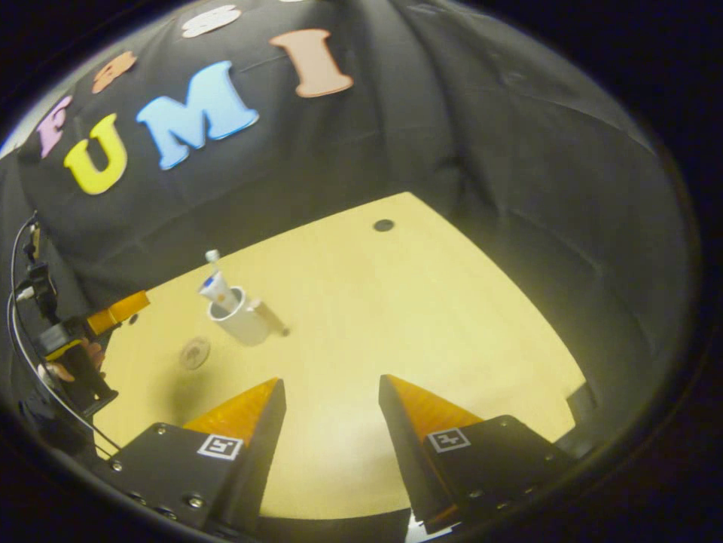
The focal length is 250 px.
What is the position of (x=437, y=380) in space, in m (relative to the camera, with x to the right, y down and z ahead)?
(0.106, 0.155, 0.285)

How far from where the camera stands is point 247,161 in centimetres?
57.3

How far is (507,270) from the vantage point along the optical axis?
0.654 m

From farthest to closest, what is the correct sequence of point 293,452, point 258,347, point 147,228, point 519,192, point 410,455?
1. point 147,228
2. point 519,192
3. point 258,347
4. point 293,452
5. point 410,455

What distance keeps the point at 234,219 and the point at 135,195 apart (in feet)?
1.242

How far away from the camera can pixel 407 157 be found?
68.1 centimetres

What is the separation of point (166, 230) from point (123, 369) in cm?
51.5

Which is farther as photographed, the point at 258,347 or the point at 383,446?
the point at 258,347

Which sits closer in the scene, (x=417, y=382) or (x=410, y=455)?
(x=410, y=455)

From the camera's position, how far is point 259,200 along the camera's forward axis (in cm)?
65.7

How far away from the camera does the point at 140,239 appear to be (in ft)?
1.957

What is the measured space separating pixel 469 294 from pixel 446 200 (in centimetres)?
52.5

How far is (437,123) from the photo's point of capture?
0.605m

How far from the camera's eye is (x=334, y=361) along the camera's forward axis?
341mm

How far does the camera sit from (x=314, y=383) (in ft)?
1.034

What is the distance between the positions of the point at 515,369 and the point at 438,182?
67.4 cm

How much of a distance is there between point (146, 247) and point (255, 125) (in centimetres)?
59.6

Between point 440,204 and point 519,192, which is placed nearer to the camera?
point 519,192

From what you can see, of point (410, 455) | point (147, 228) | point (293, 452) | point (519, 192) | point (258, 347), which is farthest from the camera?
point (147, 228)

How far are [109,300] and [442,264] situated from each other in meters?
1.318

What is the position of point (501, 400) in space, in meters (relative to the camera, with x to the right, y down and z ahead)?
(0.189, 0.175, 0.237)

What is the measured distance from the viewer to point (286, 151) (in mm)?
589

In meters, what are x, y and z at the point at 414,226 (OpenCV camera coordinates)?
(0.130, -0.123, 0.582)
